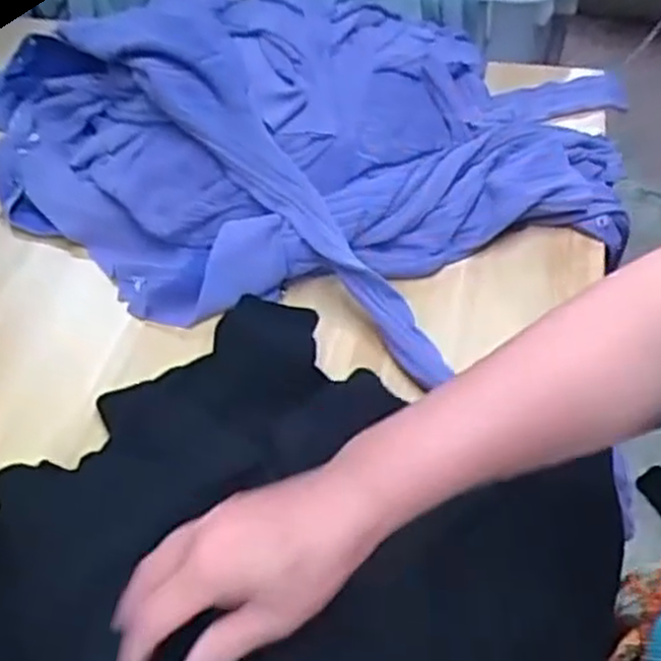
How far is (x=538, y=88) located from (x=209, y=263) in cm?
51.8

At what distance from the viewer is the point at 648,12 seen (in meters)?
2.440

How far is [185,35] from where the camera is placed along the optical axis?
0.864 m

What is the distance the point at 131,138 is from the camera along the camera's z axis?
0.850m

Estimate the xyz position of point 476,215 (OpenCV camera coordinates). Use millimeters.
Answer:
(150, -118, 792)

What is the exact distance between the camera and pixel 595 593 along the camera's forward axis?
56.1 centimetres

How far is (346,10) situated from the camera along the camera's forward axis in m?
0.911

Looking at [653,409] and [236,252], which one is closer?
[653,409]

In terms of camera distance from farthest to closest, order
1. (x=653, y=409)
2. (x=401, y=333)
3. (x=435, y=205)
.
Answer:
(x=435, y=205), (x=401, y=333), (x=653, y=409)

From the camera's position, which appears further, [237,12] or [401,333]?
[237,12]

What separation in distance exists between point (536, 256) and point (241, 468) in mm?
432

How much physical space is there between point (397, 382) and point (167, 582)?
368 millimetres

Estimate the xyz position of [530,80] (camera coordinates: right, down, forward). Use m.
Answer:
(0.266, -0.332, 1.021)

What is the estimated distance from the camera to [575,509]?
0.563 m

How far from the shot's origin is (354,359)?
72.2 centimetres

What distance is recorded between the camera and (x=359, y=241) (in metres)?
0.776

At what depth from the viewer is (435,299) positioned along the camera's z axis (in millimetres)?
792

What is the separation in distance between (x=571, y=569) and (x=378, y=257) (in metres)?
0.355

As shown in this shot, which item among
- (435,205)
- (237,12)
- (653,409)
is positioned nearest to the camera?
(653,409)

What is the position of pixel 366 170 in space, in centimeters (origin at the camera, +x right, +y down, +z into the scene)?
(3.8, -17.2, 83.1)

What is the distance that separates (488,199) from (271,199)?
8.72 inches

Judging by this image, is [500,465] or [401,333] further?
[401,333]

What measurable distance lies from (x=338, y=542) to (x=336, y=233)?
0.441 metres
